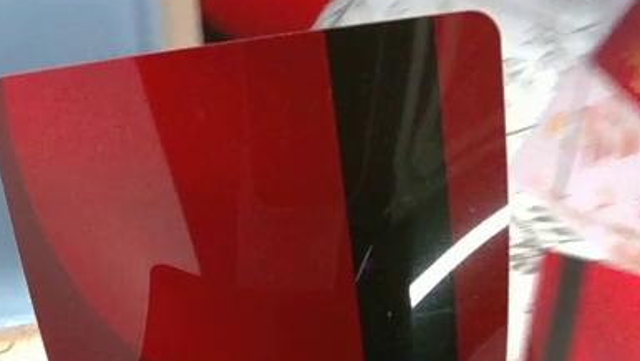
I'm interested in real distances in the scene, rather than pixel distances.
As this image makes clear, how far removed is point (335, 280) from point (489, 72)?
0.087 ft

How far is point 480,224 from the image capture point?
3.04 inches

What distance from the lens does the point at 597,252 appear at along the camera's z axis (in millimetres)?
246

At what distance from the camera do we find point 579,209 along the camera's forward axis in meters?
0.246

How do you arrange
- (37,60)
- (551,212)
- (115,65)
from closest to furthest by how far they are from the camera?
(115,65)
(37,60)
(551,212)

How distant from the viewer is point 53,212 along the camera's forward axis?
0.076m

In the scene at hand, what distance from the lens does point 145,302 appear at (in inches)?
3.00

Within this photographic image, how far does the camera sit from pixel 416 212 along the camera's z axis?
0.076m

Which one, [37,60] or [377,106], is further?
[37,60]

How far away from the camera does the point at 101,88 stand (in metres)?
0.073

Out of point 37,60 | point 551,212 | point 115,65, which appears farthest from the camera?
point 551,212

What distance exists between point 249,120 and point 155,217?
1.4cm

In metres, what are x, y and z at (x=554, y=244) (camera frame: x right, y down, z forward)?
(0.078, 0.022, 0.243)

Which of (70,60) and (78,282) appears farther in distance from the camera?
(70,60)

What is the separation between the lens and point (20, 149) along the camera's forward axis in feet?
0.245

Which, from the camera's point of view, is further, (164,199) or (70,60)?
(70,60)

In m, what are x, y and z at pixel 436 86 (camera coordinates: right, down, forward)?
(0.012, -0.009, 0.074)

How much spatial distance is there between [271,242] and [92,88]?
0.024 metres

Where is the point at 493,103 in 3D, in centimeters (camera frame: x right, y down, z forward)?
(1.8, -0.8, 7.6)

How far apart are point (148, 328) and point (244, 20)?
0.524 ft

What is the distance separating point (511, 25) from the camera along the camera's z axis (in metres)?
0.250
